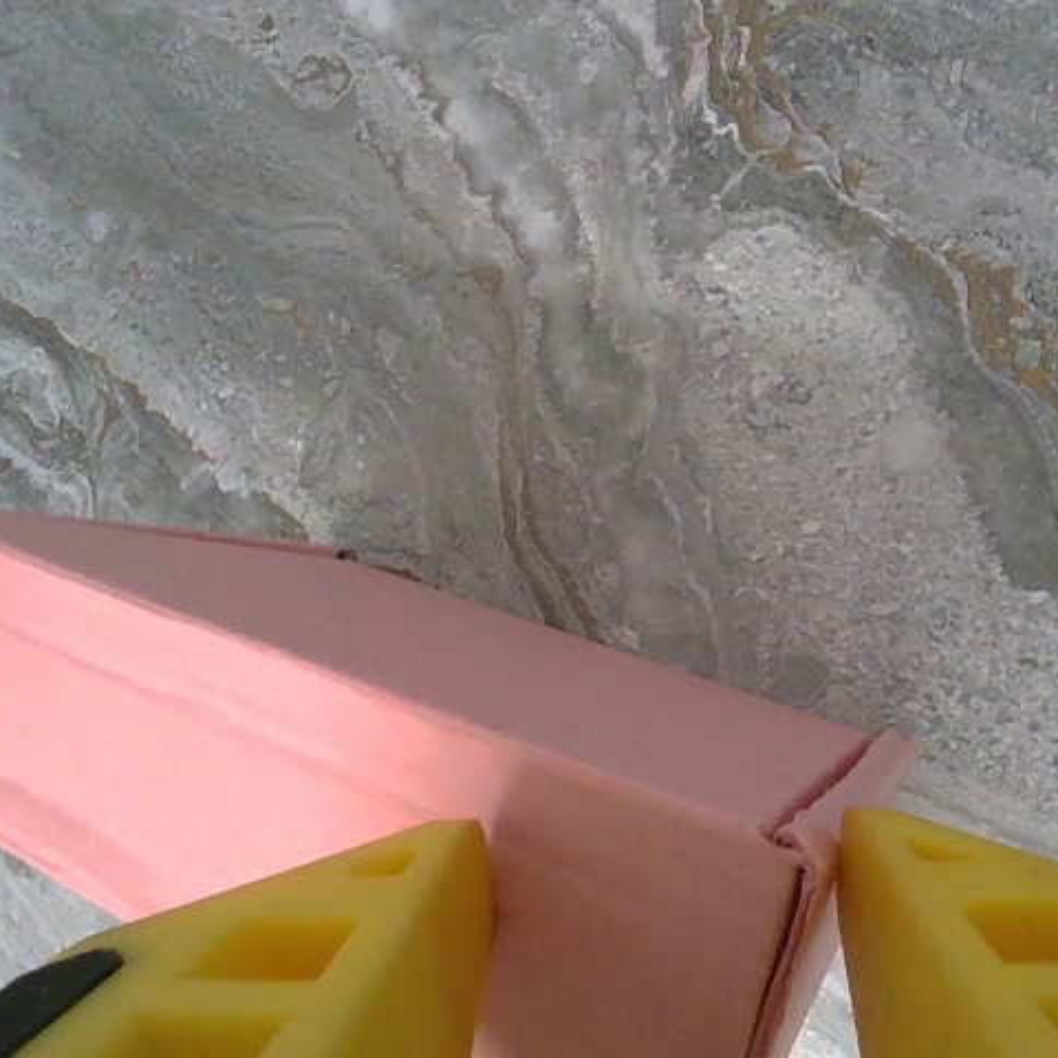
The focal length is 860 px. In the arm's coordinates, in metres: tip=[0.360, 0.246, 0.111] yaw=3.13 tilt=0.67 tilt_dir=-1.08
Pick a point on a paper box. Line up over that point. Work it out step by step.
Paper box: pixel (188, 717)
Spot straight below the gripper: (662, 855)
Error right in the picture ≈ -0.061 m
Error up in the picture ≈ 0.014 m
Picture right, in the arm's axes = (cos(yaw), sin(yaw)) = (cos(3.13), sin(3.13)) = (-1.000, 0.012)
Picture up, in the arm's axes = (-sin(yaw), cos(yaw)) = (-0.012, -1.000)
Move = error right × picture right + error up × picture up = -0.061 × (-1.000, 0.012) + 0.014 × (-0.012, -1.000) = (0.061, -0.015) m
Target = tip + move = (0.360, 0.246) + (0.061, -0.015) = (0.421, 0.231) m
Distance to move = √(0.061² + (-0.015)²) = 0.063 m
Lined up to begin with (within 0.02 m)? 0.063 ≥ 0.02, so no
